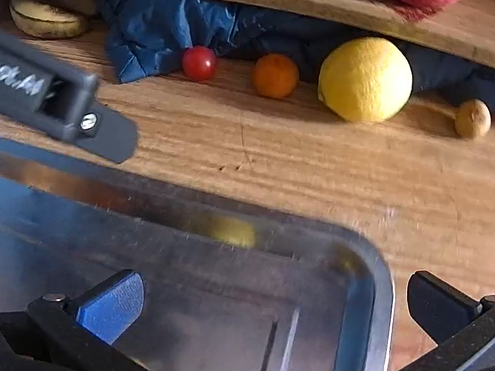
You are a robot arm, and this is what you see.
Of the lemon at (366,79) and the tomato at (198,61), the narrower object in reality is the tomato.
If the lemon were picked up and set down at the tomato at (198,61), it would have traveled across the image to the left.
